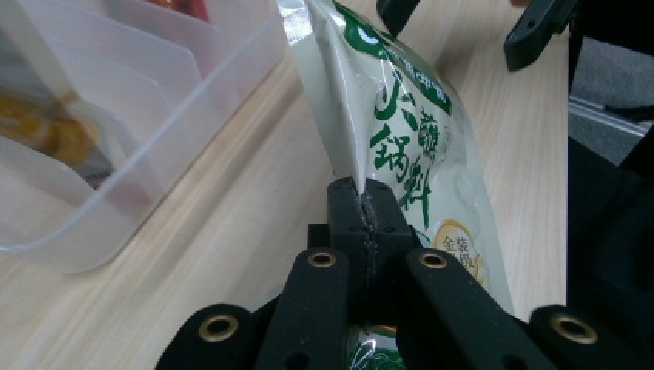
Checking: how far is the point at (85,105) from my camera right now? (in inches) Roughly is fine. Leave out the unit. 5
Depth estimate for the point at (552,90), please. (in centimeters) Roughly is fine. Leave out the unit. 27
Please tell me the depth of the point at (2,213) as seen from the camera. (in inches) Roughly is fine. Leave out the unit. 7
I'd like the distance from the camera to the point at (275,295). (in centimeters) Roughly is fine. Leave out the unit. 17
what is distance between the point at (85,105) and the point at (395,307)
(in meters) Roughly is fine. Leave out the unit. 0.13
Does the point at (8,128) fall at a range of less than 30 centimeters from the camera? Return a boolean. true
